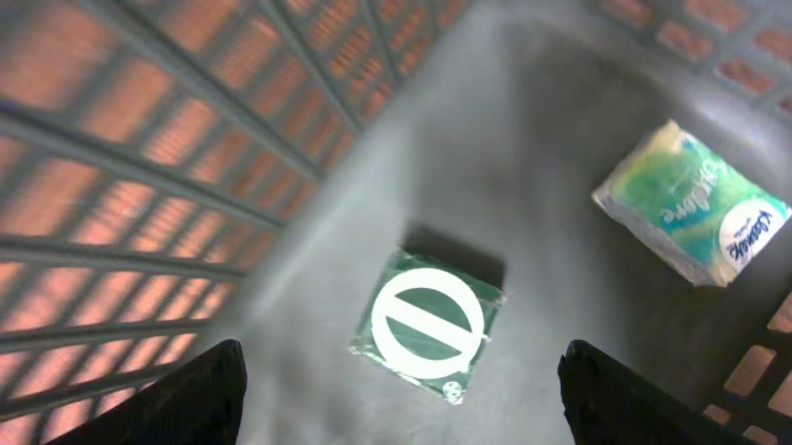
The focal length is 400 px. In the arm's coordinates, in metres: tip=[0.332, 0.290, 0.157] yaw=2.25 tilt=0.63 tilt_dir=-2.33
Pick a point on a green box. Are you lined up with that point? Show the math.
Green box: at (433, 308)
Where the gripper would land if it went straight down: (417, 325)
Gap right in the image ≈ 0.009 m
Gap up in the image ≈ 0.009 m
Image right, in the arm's axes = (cos(yaw), sin(yaw)) = (cos(2.25), sin(2.25)) = (-0.628, 0.778)
Image up, in the arm's axes = (-sin(yaw), cos(yaw)) = (-0.778, -0.628)
Move = gap right × image right + gap up × image up = 0.009 × (-0.628, 0.778) + 0.009 × (-0.778, -0.628) = (-0.013, 0.001) m
Target = tip + move = (0.332, 0.290) + (-0.013, 0.001) = (0.319, 0.291) m
Length of the move = √((-0.013)² + 0.001²) = 0.013 m
Lined up (within 0.02 m)? 0.013 < 0.02, so yes
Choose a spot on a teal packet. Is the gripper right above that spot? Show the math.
Teal packet: at (699, 214)
Where the gripper would land if it went straight down: (417, 325)
Gap right in the image ≈ 0.137 m
Gap up in the image ≈ 0.055 m
Image right, in the arm's axes = (cos(yaw), sin(yaw)) = (cos(2.25), sin(2.25)) = (-0.628, 0.778)
Image up, in the arm's axes = (-sin(yaw), cos(yaw)) = (-0.778, -0.628)
Move = gap right × image right + gap up × image up = 0.137 × (-0.628, 0.778) + 0.055 × (-0.778, -0.628) = (-0.129, 0.072) m
Target = tip + move = (0.332, 0.290) + (-0.129, 0.072) = (0.203, 0.362) m
Length of the move = √((-0.129)² + 0.072²) = 0.148 m
Lined up (within 0.02 m)? 0.148 ≥ 0.02, so no
